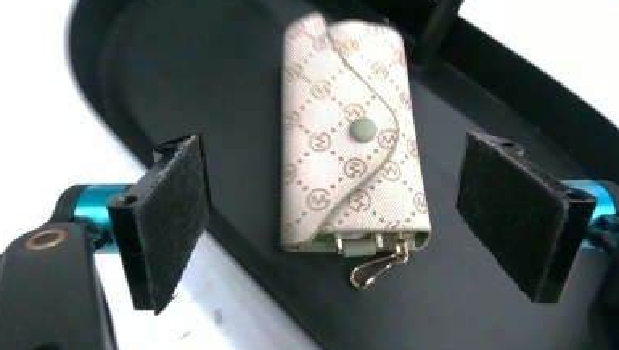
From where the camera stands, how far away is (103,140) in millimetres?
171

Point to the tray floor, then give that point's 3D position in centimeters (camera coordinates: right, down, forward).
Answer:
[164, 61], at (-8.0, -6.2, 19.0)

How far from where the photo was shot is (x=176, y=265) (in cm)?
8.6

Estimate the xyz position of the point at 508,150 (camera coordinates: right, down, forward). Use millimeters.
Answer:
(52, -6, 91)

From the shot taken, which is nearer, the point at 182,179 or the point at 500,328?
the point at 182,179

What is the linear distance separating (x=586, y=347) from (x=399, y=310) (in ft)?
0.259

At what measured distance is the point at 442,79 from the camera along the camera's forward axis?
193 mm

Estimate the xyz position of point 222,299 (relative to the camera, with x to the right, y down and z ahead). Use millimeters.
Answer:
(-37, 53, 148)

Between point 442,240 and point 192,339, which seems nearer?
point 192,339

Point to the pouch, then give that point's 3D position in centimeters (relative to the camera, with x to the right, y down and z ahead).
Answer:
(354,167), at (1.8, -0.3, 13.8)

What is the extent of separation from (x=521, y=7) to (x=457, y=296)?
186 millimetres

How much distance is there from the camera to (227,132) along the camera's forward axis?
0.580ft

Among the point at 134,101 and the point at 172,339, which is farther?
the point at 134,101

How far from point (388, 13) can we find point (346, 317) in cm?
16.5

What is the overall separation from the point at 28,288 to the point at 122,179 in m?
0.121

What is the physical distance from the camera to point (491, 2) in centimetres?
22.0

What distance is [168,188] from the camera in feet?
0.267

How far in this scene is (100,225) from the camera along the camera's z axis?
7.6 cm

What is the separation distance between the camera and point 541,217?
0.249ft
